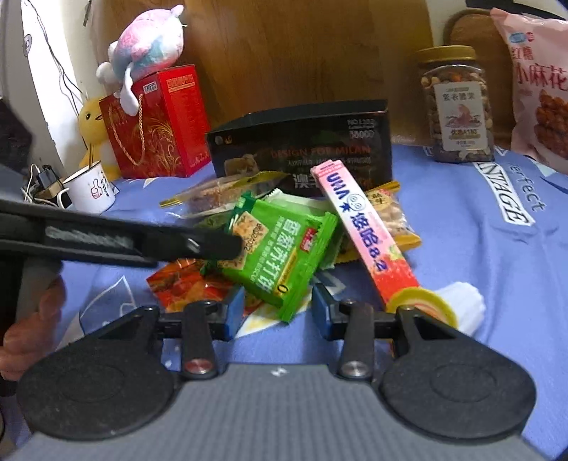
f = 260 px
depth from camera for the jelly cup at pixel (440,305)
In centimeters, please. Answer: approximately 9.7 cm
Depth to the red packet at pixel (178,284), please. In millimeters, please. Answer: approximately 184 mm
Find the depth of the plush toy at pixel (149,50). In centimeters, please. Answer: approximately 32.4 cm
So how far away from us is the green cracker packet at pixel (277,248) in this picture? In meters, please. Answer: approximately 0.161 m
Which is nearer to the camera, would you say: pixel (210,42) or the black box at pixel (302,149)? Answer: the black box at pixel (302,149)
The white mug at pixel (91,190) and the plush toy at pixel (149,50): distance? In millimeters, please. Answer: approximately 259 mm
